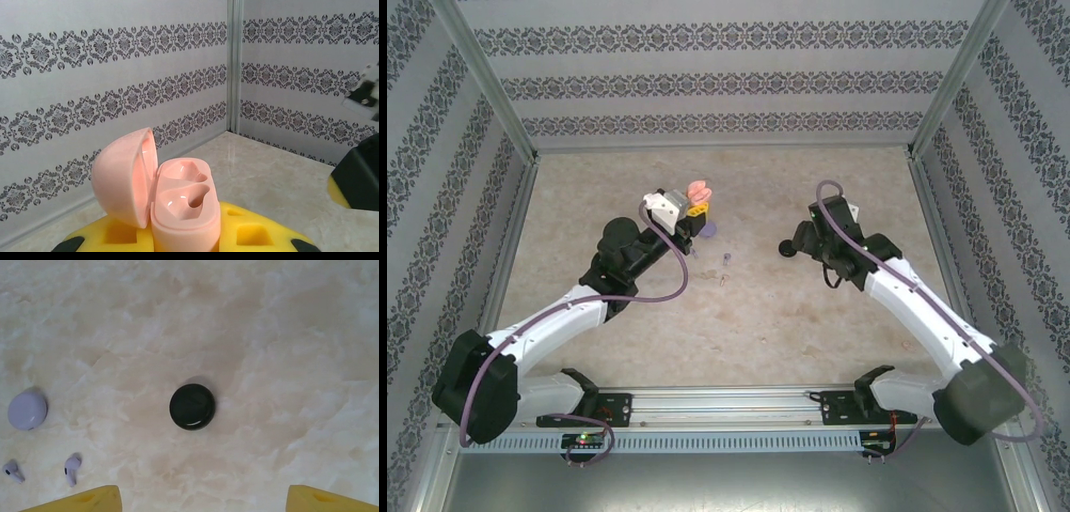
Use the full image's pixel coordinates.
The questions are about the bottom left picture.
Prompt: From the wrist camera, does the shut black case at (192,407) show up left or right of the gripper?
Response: Left

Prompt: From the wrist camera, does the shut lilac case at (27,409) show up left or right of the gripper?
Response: Left

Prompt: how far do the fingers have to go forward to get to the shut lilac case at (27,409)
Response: About 21 centimeters

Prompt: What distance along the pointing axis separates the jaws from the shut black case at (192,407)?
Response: About 17 centimeters

